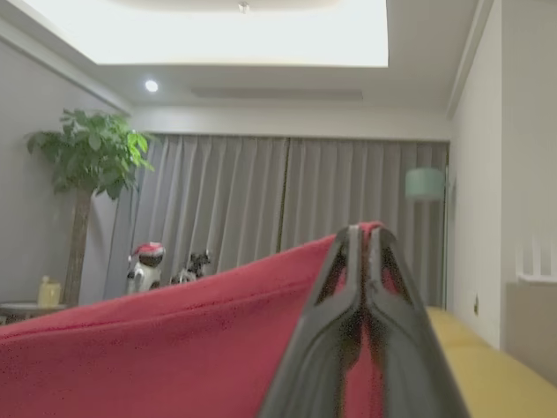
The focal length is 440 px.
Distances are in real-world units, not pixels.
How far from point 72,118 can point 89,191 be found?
0.555 metres

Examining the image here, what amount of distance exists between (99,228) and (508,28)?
3508mm

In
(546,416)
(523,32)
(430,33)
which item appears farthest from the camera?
(430,33)

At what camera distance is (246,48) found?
3192 mm

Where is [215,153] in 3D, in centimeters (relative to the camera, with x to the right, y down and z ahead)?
(-55.9, -51.5, 417.9)

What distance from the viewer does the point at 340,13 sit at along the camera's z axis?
2.672 metres

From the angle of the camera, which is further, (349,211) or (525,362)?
(349,211)

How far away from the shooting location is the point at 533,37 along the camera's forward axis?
5.638 feet

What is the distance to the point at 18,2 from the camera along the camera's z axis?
286.2cm

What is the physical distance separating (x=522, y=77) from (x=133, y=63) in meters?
2.744

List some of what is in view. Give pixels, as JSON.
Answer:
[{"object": "red garment", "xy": [60, 391]}]

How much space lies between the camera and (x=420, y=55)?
9.193 ft

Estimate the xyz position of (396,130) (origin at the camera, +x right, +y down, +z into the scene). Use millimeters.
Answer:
(1032, -696, 3715)

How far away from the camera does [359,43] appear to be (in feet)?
9.615

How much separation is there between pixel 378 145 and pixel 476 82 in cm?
142.9

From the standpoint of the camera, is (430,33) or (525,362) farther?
(430,33)

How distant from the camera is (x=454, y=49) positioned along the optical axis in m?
2.660

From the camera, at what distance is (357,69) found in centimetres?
316.1
